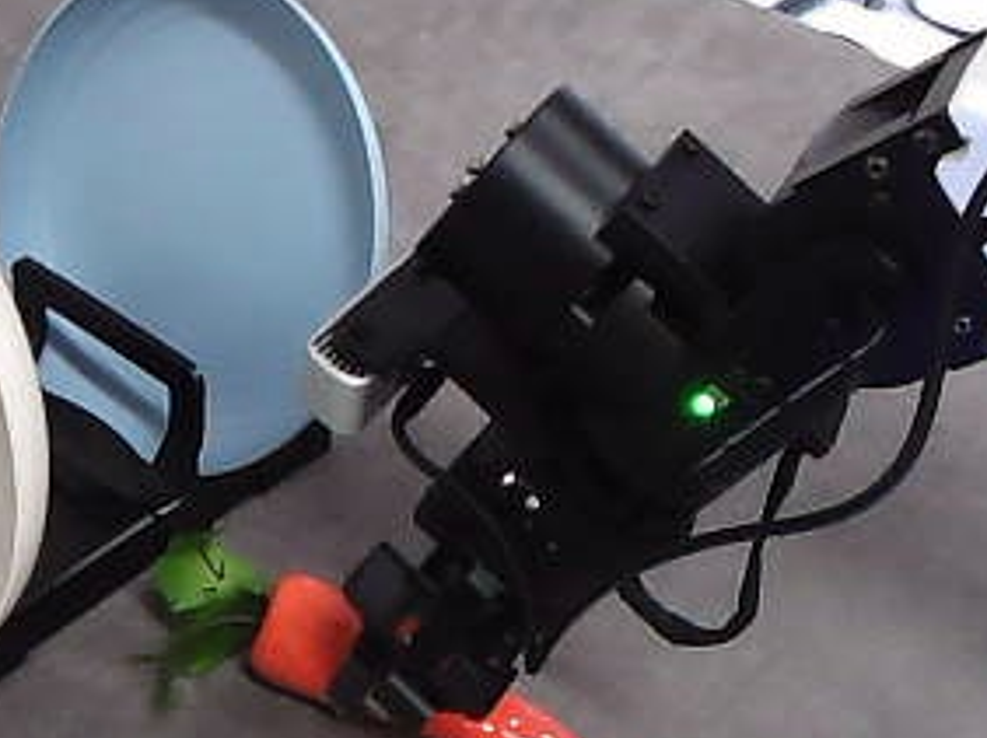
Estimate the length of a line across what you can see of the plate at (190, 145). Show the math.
Actual size ≈ 14.4 cm
Opposite edges: (98, 295), (345, 63)
Apparent size = √((345 − 98)² + (295 − 63)²) = 339 px
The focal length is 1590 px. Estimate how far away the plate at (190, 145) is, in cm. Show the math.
Depth = focal length × actual size ÷ apparent size = 1590 × 14.4 ÷ 339 = 67.5 cm
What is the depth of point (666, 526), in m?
0.45
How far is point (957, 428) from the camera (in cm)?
72.0
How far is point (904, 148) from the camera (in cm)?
37.6
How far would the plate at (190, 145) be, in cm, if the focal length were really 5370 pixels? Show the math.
Depth = focal length × actual size ÷ apparent size = 5370 × 14.4 ÷ 339 = 228.1 cm
